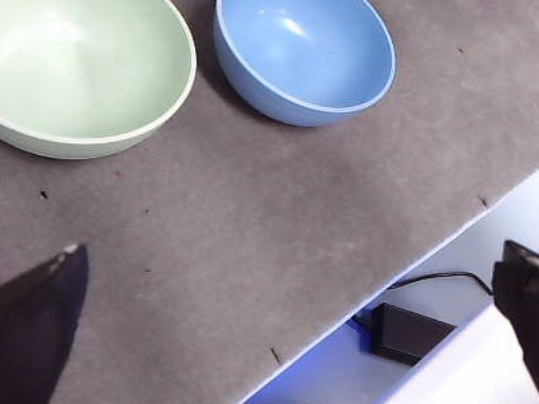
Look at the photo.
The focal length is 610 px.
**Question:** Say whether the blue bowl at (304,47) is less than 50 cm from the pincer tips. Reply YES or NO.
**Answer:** YES

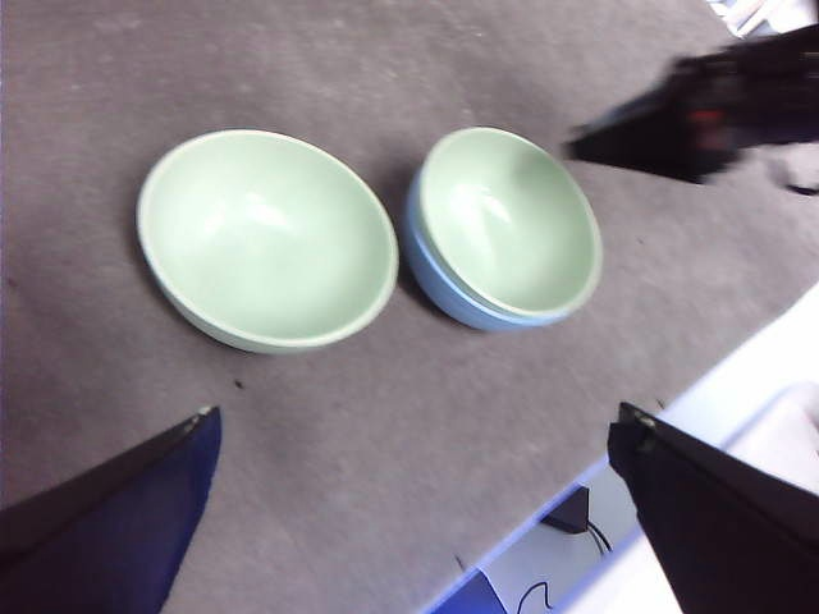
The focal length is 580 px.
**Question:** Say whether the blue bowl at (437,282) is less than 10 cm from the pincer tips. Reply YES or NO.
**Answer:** NO

